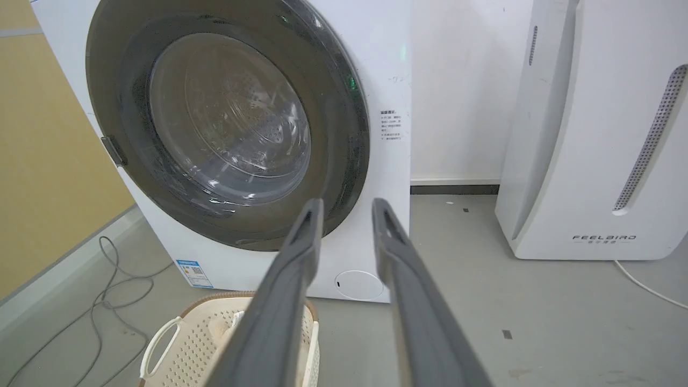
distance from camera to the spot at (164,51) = 40.9 centimeters
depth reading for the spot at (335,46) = 32.2 centimeters
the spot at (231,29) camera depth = 35.9 centimeters
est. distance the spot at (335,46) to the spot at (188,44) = 24.9 centimeters
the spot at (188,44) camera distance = 40.2 centimeters
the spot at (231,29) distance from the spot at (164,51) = 13.9 centimeters
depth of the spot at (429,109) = 86.0 centimeters
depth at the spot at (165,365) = 47.1 centimeters
